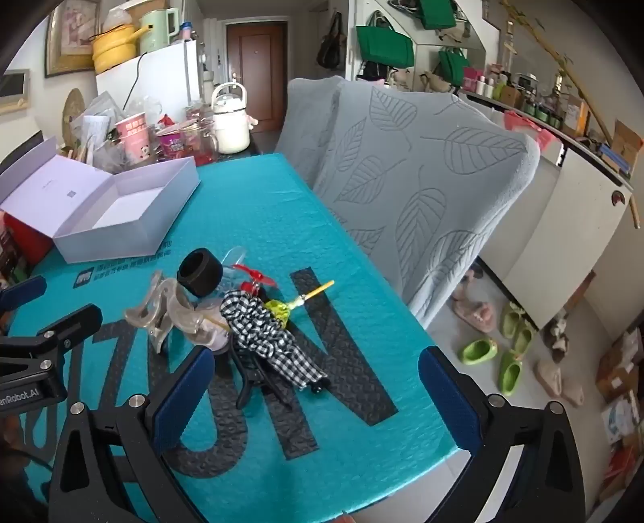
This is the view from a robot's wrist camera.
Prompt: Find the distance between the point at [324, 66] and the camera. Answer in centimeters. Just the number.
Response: 159.9

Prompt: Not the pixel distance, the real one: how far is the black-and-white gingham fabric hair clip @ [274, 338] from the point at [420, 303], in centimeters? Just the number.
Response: 27.0

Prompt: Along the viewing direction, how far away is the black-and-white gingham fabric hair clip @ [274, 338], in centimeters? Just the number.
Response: 17.0

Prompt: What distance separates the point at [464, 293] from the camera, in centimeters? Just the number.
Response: 116.6

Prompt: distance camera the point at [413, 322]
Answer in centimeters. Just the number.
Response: 20.3

